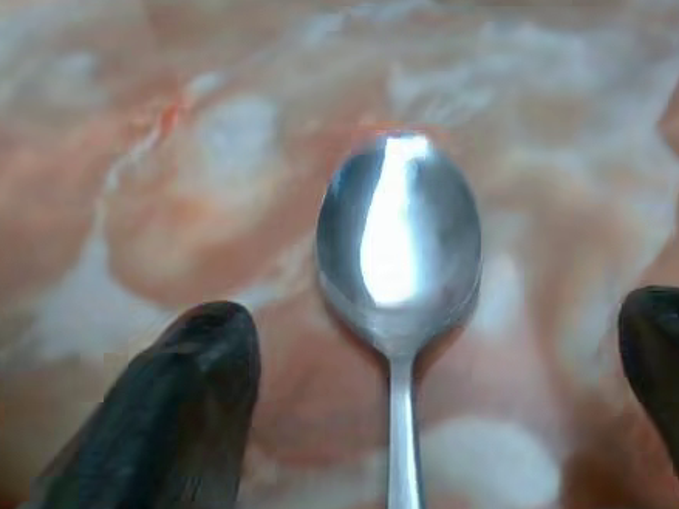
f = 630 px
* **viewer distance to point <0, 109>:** 244 mm
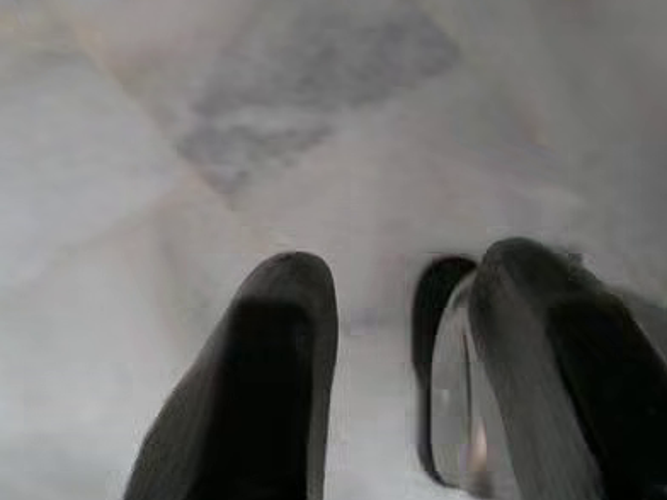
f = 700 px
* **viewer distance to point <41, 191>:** 655 mm
